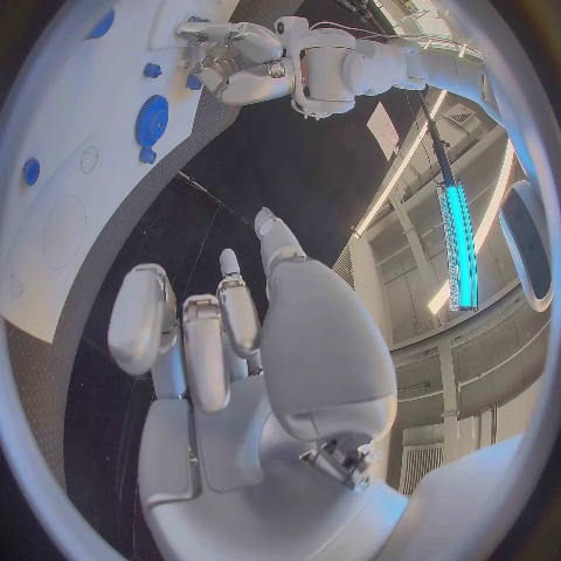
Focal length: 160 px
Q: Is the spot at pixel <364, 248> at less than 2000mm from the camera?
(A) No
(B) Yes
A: A
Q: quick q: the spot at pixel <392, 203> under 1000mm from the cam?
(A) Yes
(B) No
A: B
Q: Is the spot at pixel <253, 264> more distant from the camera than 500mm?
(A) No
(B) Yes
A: B
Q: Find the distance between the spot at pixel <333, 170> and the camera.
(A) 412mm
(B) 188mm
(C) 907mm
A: C
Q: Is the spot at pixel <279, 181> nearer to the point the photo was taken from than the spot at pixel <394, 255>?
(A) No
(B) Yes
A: B
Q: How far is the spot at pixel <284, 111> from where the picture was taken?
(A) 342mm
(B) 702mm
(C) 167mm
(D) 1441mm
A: B
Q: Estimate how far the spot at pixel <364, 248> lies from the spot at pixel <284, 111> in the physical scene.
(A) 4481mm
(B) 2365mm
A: B
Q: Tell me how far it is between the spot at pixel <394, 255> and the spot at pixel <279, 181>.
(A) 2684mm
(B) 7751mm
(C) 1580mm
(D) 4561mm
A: A
